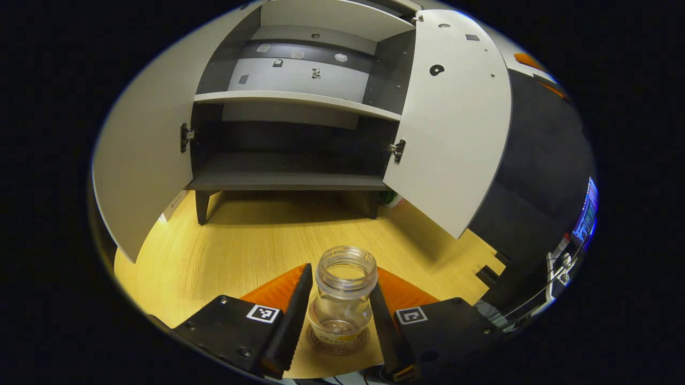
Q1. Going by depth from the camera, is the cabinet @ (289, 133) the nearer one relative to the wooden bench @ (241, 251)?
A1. No

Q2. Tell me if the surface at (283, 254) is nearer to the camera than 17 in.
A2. Yes

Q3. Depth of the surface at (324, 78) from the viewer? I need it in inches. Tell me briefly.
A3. Estimated at 17.6 in.

